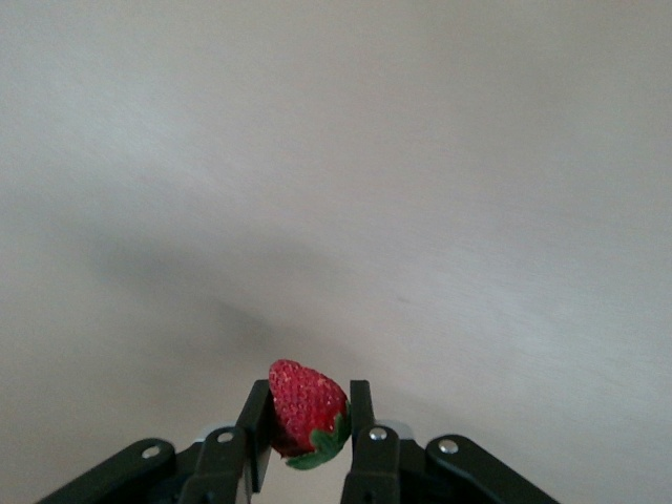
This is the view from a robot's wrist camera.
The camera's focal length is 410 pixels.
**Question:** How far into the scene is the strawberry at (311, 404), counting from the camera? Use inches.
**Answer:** The camera is 5.3 inches from the strawberry at (311, 404).

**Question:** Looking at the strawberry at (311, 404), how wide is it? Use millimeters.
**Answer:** I'd estimate 26 millimeters.

